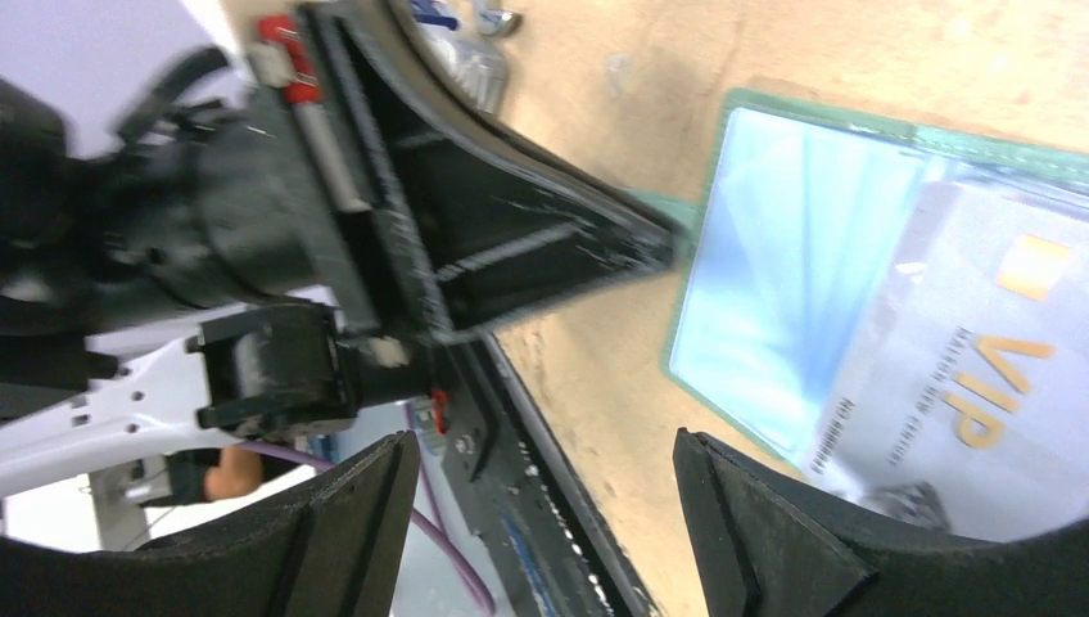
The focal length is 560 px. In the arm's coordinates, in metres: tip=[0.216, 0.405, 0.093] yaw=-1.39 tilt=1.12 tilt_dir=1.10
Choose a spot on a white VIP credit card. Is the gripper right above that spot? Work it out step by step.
White VIP credit card: pixel (950, 442)
Where the gripper would land: (750, 400)
Gap right in the picture ~ 0.062 m
Gap up in the picture ~ 0.006 m (as if seen from straight overhead; perspective puts the point's pixel below the landing spot)
Picture right, in the arm's axes = (cos(yaw), sin(yaw)) = (cos(-1.39), sin(-1.39)) = (0.180, -0.984)
Picture up, in the arm's axes = (-sin(yaw), cos(yaw)) = (0.984, 0.180)
Move = gap right * picture right + gap up * picture up = 0.062 * (0.180, -0.984) + 0.006 * (0.984, 0.180) = (0.017, -0.060) m
Goal = tip + move = (0.216, 0.405) + (0.017, -0.060) = (0.233, 0.345) m
Length of the move = sqrt(0.017**2 + (-0.060)**2) = 0.062 m
Lined up (within 0.02 m)? 0.062 >= 0.02, so no
